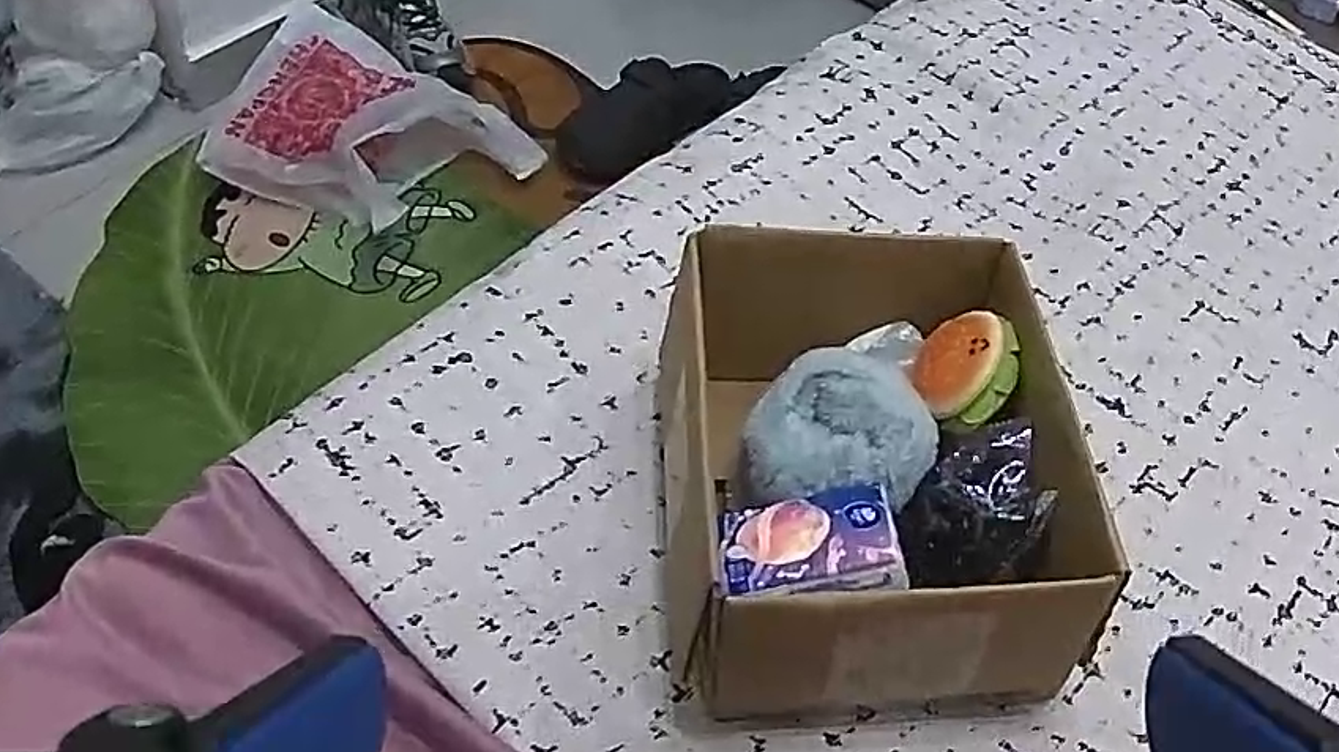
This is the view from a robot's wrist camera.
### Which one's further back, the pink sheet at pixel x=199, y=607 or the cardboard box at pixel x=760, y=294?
cardboard box

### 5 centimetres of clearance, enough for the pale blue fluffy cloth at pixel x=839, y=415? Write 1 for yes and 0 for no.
0

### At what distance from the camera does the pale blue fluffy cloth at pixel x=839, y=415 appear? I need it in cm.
50.1

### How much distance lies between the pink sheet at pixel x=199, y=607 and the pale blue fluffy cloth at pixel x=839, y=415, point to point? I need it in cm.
28.9

